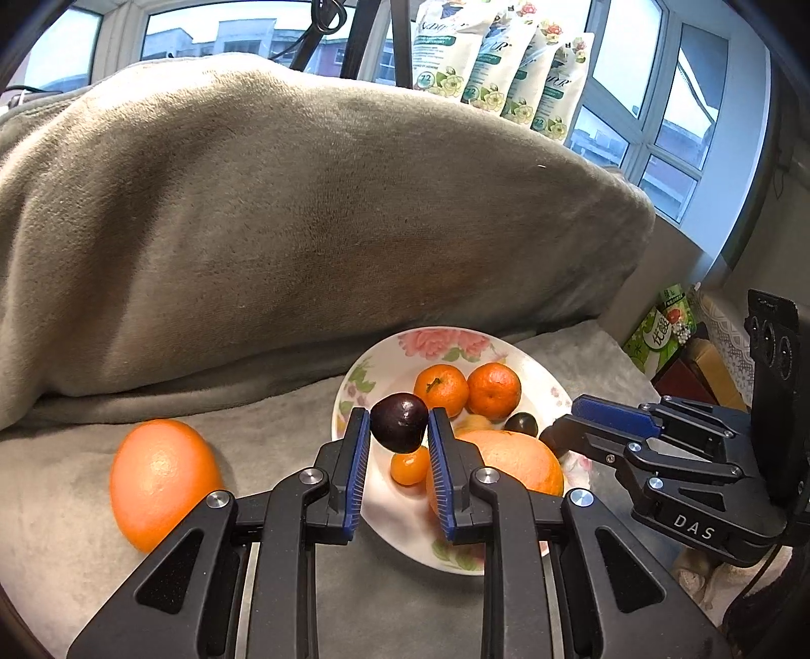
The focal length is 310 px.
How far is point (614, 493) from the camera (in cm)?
18.5
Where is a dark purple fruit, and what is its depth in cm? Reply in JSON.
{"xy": [400, 415], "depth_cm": 11.6}
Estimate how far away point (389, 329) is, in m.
0.221
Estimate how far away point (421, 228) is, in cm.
16.3
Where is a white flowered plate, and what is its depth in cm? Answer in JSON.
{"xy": [400, 515], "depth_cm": 14.3}
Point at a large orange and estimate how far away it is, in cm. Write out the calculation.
Location: (440, 385)
Opposite edges: (416, 377), (467, 397)
Apparent size = √((467 - 416)² + (397 - 377)²) = 55 px
Physical size ≈ 3.6 cm
Distance = focal length · physical size / apparent size = 310 · 3.6 / 55 = 20.3 cm
